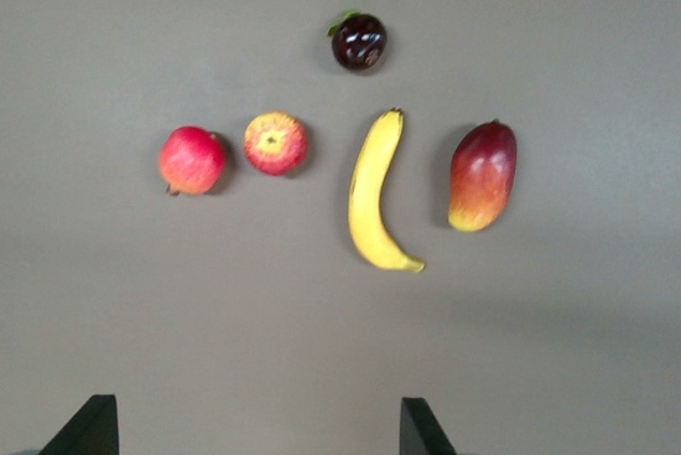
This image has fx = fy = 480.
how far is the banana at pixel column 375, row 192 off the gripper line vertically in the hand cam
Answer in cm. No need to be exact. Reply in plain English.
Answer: According to the wrist camera, the banana at pixel column 375, row 192 sits relative to the claw's center line at 8 centimetres up.
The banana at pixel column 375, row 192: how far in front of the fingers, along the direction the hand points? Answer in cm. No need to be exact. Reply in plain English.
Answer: Looking down the gripper's axis, the fingertips are behind the banana at pixel column 375, row 192 by 39 centimetres.
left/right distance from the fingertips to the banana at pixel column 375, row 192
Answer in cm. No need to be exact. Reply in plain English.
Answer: The horizontal offset in the image from the tool tip to the banana at pixel column 375, row 192 is 11 centimetres right.
